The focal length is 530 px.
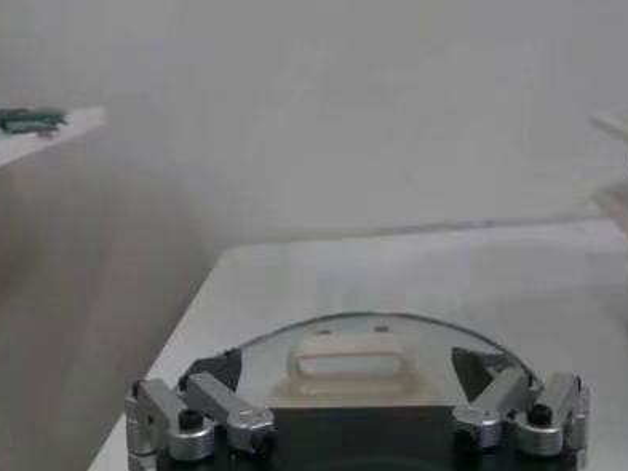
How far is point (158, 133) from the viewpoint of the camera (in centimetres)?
68.6

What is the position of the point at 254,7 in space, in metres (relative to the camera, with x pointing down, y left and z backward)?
(-0.269, 0.070, -0.618)

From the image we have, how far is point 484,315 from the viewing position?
48.9 centimetres

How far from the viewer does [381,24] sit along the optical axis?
0.609m

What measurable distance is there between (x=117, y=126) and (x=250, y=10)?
0.231 metres

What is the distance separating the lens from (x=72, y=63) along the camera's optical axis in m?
0.666

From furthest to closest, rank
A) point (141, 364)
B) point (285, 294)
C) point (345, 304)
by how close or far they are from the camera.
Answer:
point (141, 364) → point (285, 294) → point (345, 304)

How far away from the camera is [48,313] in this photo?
800 millimetres

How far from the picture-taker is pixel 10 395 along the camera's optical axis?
863 mm

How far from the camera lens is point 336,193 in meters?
0.690

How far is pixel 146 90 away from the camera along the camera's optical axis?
66.8 centimetres

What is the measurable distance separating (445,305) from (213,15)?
0.430 m

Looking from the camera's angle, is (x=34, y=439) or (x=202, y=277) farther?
(x=34, y=439)

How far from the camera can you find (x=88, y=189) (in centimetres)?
72.3

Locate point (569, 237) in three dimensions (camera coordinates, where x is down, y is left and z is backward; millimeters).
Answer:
(2, -306, -620)

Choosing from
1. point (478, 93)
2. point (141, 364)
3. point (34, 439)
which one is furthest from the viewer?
point (34, 439)

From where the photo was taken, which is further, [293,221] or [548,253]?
[293,221]

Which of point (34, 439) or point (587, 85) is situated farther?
point (34, 439)

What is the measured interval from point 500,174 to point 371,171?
6.40 inches

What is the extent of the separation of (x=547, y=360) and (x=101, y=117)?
0.495 meters

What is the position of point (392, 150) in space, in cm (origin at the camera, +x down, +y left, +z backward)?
(-10.7, -9.9, -66.1)

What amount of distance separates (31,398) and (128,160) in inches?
17.92

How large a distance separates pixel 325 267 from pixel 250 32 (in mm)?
295
